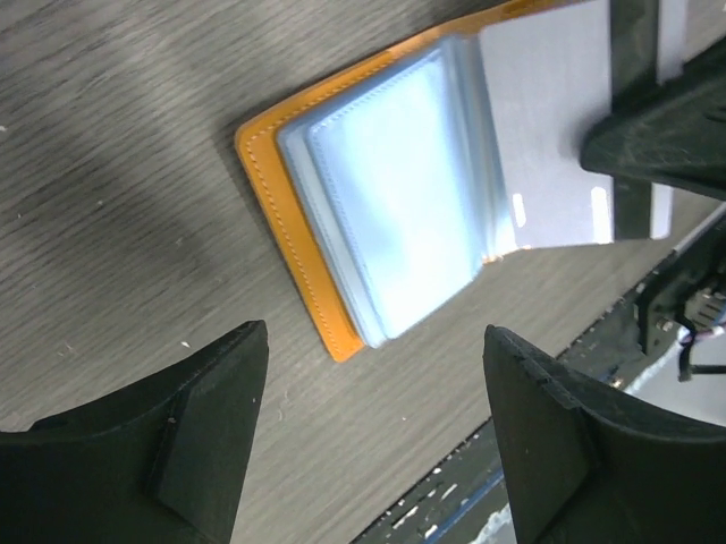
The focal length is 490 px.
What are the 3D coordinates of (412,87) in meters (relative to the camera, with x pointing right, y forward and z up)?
(0.016, 0.153, 0.058)

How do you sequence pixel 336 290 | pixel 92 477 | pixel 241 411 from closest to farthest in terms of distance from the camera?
pixel 92 477 < pixel 241 411 < pixel 336 290

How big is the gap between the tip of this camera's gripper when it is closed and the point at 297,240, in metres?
0.039

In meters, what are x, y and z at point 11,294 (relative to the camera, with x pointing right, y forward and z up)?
(-0.092, 0.130, -0.006)

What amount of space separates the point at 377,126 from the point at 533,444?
101 millimetres

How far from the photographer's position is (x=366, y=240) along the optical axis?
0.168 metres

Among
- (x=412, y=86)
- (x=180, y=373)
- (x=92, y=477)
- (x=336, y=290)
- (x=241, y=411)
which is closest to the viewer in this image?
(x=92, y=477)

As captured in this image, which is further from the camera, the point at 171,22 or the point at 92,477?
the point at 171,22

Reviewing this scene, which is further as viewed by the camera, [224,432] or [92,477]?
[224,432]

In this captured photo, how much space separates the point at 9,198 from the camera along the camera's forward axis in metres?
0.121

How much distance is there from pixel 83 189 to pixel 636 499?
136 millimetres

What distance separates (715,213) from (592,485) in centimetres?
35.6

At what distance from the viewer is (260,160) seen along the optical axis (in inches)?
5.53

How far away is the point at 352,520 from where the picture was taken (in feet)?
0.862

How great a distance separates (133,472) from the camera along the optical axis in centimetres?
7.1

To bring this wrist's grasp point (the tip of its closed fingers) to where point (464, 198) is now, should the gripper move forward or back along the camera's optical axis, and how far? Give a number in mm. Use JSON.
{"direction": "forward", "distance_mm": 36}

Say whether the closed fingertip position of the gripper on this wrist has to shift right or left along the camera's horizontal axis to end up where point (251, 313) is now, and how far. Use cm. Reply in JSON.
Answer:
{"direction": "left", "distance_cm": 4.1}

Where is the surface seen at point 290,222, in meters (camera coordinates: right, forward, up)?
(-0.022, 0.155, 0.015)

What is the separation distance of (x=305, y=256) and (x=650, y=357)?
0.331 meters

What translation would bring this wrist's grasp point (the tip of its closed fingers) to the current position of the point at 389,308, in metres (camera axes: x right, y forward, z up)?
(0.007, 0.037, 0.005)

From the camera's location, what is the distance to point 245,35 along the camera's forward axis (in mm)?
132

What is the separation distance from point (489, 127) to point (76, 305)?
0.460 feet

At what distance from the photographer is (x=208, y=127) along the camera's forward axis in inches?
5.42

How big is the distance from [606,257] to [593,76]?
0.561 ft

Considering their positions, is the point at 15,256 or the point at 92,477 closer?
the point at 92,477

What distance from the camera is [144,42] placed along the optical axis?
121mm

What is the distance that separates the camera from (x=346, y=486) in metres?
0.246
